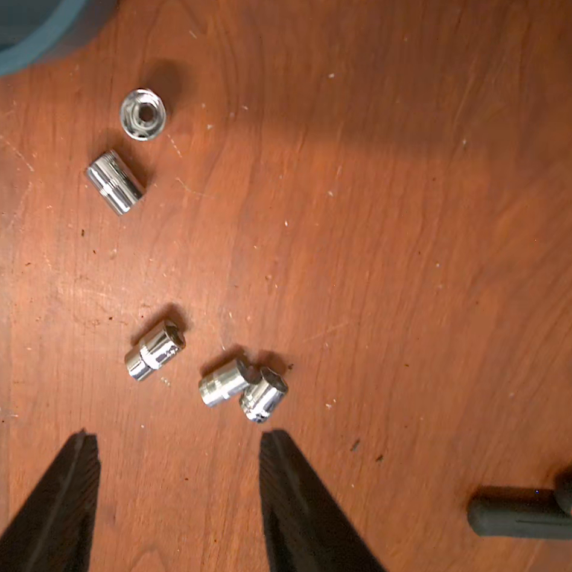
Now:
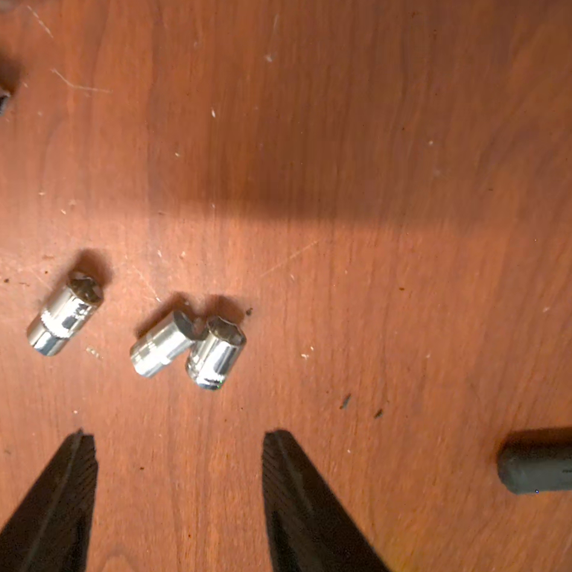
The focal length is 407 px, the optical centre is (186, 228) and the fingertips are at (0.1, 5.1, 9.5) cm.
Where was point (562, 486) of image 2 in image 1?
[515, 534]
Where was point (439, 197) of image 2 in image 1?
[440, 303]
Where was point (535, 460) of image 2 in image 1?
[496, 510]
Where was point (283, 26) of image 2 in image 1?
[343, 175]
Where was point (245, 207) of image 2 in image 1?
[299, 291]
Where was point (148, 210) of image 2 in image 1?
[227, 282]
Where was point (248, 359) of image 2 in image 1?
[286, 403]
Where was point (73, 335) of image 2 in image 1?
[160, 367]
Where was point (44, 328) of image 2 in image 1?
[141, 359]
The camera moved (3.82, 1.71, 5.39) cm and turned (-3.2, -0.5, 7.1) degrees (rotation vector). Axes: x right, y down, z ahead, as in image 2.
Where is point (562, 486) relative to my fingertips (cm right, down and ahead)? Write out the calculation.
Same point in image 1: (515, 534)
Lens distortion: small, but non-square pixels can throw off triangulation
Depth by eye ≈ 16.3 cm
Right of the camera ≈ 15.1 cm
Down from the camera ≈ 9.7 cm
Offset = (right, down, depth) - fingertips = (15.1, 9.7, 16.3) - (0.1, 5.1, 9.5) = (15.0, 4.6, 6.8) cm
Between the fingers? no
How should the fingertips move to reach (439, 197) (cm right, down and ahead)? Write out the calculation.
Same point in image 1: (440, 303)
Lens distortion: small, but non-square pixels can throw off triangulation
Depth by eye ≈ 14.1 cm
Right of the camera = (x - centre x) * depth / focal length = (439 - 186) * 14.1 / 407 = 8.8 cm
Down from the camera = (y - centre y) * depth / focal length = (197 - 228) * 14.1 / 407 = -1.1 cm
Offset = (right, down, depth) - fingertips = (8.8, -1.1, 14.1) - (0.1, 5.1, 9.5) = (8.7, -6.2, 4.6) cm
Between the fingers? no
